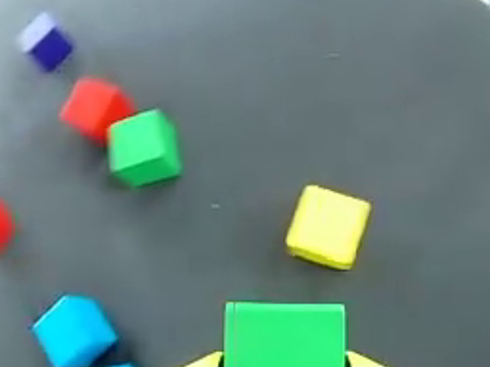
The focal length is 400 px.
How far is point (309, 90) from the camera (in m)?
0.238
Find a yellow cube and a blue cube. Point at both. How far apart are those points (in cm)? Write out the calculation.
Yellow cube: at (330, 220), depth ≈ 18.5 cm
Blue cube: at (75, 331), depth ≈ 18.4 cm
Offset in the image plane ≈ 14.2 cm
Depth offset = 18.5 − 18.4 = 0.1 cm
Distance = √(offset in the image plane² + depth offset²) = √(14.2² + 0.1²) = 14.2 cm
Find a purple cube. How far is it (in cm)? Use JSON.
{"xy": [44, 43], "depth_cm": 24.5}
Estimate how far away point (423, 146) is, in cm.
22.2
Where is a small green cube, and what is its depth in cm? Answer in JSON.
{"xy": [142, 144], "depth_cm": 20.7}
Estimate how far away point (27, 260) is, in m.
0.229
